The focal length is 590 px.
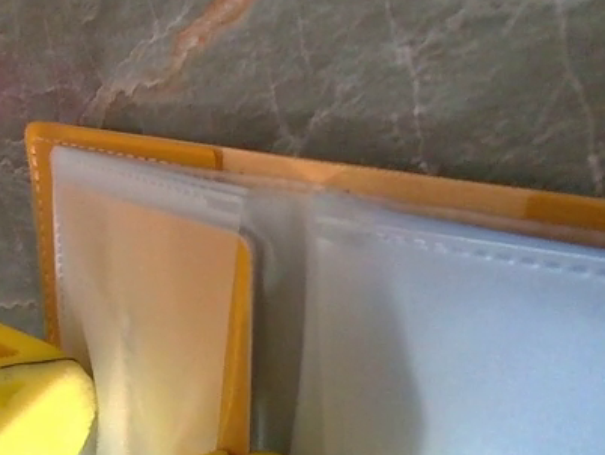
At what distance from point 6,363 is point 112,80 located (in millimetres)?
58

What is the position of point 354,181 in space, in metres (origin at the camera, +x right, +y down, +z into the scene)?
(0.007, -0.006, 0.081)

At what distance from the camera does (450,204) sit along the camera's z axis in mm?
74

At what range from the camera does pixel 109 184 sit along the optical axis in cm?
10.5

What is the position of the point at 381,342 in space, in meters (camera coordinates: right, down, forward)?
(0.010, 0.015, 0.077)

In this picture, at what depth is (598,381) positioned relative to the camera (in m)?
0.062

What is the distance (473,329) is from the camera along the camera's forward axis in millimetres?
70

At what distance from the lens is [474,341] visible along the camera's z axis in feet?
0.229

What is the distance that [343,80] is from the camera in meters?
0.084

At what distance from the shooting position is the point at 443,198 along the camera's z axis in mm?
74

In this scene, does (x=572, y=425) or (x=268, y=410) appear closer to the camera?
(x=572, y=425)

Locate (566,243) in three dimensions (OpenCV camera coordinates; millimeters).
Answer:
(28, 2, 65)

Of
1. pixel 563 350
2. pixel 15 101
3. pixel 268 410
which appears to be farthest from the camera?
pixel 15 101

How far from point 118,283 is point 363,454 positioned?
53mm

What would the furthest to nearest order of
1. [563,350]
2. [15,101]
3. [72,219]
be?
[15,101] → [72,219] → [563,350]

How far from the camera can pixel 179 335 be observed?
0.314 feet

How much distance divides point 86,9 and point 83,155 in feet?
0.096

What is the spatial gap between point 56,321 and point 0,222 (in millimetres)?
40

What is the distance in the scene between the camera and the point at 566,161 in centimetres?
7.0

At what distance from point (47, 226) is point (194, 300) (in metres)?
0.051

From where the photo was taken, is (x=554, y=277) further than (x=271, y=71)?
No

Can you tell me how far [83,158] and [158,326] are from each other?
37 mm

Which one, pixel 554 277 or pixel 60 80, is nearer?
pixel 554 277
